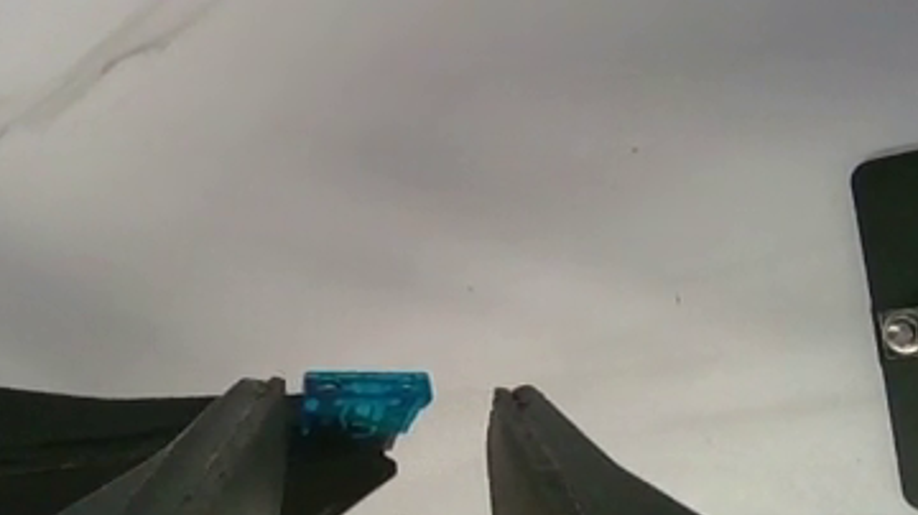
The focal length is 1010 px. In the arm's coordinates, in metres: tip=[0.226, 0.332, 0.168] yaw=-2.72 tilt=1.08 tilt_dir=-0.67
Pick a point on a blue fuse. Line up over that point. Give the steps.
Blue fuse: pixel (342, 404)
Going straight down, the gripper lands at: (374, 404)
Offset right in the picture ≈ -0.001 m
Offset up in the picture ≈ -0.001 m
Picture right, in the arm's axes = (cos(yaw), sin(yaw)) = (cos(-2.72), sin(-2.72)) = (-0.912, -0.409)
Picture up, in the arm's axes = (-sin(yaw), cos(yaw)) = (0.409, -0.912)
Move = offset right × picture right + offset up × picture up = -0.001 × (-0.912, -0.409) + (-0.001) × (0.409, -0.912) = (0.001, 0.001) m
Target = tip + move = (0.226, 0.332) + (0.001, 0.001) = (0.227, 0.333) m
Distance to move = √(0.001² + 0.001²) = 0.001 m
Already lined up (within 0.02 m)? 0.001 < 0.02, so yes
